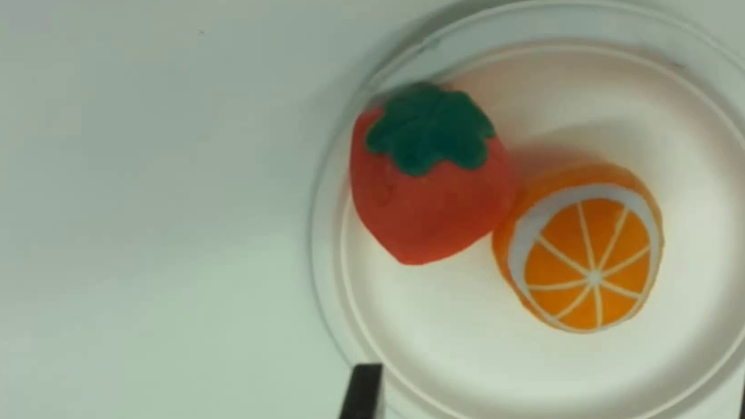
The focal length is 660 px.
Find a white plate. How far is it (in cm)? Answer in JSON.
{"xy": [595, 78], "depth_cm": 21.7}
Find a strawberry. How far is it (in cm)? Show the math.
Location: (430, 173)
Edge pixels: (388, 99), (465, 247)
Size in pixels = √((465 - 388)² + (247 - 99)²) = 167 px
Physical size ≈ 5.1 cm
Distance = focal length · physical size / size in pixels = 660 · 5.1 / 167 = 20.2 cm
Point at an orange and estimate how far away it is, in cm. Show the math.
Location: (579, 232)
Edge pixels: (500, 270), (661, 229)
Size in pixels = √((661 - 500)² + (270 - 229)²) = 166 px
Physical size ≈ 5.3 cm
Distance = focal length · physical size / size in pixels = 660 · 5.3 / 166 = 21.1 cm
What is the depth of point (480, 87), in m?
0.224
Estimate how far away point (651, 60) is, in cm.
21.0
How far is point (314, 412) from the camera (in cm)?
30.4
